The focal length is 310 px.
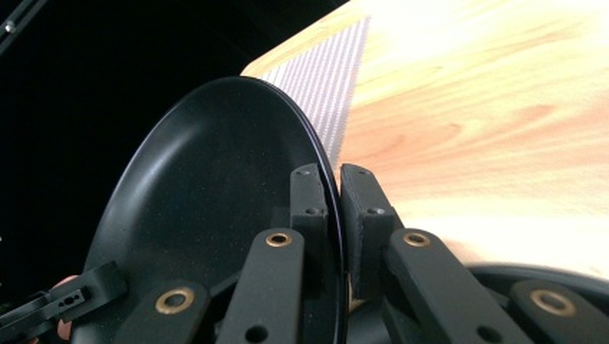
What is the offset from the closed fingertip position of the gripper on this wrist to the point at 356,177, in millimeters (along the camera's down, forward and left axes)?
(-5, -16, -7)

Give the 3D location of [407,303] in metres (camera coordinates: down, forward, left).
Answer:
(0.028, 0.065, -0.022)

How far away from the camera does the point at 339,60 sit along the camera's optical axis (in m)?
0.365

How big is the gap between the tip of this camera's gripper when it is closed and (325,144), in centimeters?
20.1

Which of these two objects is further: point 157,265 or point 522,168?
point 157,265

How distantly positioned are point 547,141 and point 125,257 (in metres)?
0.270

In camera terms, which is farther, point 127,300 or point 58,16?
point 58,16

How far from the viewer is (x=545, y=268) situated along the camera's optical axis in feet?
0.462

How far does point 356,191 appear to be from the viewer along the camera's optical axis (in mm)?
86

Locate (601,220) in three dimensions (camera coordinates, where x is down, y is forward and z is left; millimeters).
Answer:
(22, 140, -134)

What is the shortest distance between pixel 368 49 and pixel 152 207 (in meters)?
0.262

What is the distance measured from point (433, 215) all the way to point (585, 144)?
84mm

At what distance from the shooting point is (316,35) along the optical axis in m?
0.444

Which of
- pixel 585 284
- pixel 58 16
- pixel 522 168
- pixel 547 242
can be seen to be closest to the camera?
pixel 585 284

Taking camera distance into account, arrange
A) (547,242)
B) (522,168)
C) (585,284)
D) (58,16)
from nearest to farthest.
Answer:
(585,284), (547,242), (522,168), (58,16)

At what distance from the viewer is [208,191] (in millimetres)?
192

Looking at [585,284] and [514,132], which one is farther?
[514,132]

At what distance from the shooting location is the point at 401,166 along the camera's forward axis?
0.759ft

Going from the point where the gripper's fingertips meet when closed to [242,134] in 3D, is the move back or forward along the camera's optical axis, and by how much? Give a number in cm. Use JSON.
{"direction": "forward", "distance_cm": 6.6}

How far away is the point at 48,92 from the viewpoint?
0.770 m

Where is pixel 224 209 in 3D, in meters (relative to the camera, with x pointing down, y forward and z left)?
(0.022, 0.179, 0.045)

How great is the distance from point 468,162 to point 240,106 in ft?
0.475

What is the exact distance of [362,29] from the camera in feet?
1.191

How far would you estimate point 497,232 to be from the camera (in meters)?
0.166

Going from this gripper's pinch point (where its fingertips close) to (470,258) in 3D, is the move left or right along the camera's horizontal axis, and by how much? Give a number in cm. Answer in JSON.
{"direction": "right", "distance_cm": 8.2}

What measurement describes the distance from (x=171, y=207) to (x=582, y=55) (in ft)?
0.874

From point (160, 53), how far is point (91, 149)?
12.76 inches
